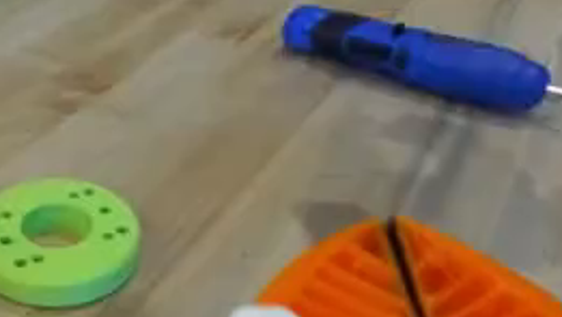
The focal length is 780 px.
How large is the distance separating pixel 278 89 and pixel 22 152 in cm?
20.6

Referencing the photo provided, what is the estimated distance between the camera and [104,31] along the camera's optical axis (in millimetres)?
642

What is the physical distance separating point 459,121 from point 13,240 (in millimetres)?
350

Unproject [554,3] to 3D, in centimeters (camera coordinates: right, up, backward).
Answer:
(27.2, 15.4, -83.9)

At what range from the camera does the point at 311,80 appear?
2.038 feet

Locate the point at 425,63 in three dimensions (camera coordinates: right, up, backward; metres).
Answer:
(0.106, 0.070, -0.608)

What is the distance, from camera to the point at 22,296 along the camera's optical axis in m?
0.371

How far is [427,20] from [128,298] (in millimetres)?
465

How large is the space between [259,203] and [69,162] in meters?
0.122

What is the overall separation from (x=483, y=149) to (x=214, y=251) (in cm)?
23.3

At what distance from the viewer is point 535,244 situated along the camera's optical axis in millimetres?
488

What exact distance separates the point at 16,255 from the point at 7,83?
0.702 ft

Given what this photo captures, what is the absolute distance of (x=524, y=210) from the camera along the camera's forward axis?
1.696ft

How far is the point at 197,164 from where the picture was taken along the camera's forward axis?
504 mm

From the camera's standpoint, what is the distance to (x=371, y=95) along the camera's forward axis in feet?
2.019

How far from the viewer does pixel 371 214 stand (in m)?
0.489

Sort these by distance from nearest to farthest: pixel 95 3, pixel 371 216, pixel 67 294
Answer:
pixel 67 294, pixel 371 216, pixel 95 3

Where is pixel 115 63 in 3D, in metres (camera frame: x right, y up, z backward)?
(-0.128, 0.073, -0.599)

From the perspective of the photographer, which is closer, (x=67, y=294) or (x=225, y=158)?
(x=67, y=294)

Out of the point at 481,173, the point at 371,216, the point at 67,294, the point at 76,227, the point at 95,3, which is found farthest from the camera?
the point at 95,3

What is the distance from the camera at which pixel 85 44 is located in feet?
2.031

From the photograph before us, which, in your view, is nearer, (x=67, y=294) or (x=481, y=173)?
(x=67, y=294)

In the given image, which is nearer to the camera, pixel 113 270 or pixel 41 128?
pixel 113 270
